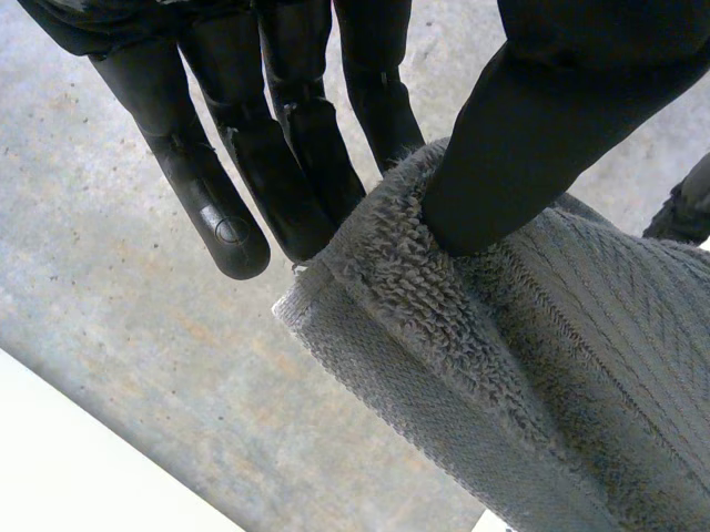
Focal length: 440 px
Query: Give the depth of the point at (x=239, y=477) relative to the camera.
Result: ~74.6 cm
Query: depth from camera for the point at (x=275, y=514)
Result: ~74.3 cm
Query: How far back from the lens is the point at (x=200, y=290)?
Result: ~77.0 cm
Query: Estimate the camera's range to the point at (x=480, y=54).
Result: ~82.8 cm
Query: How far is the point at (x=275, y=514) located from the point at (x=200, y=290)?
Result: ~40.9 cm
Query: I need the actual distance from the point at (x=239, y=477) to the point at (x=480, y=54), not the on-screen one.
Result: ~89.1 cm
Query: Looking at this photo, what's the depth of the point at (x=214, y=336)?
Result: ~76.4 cm
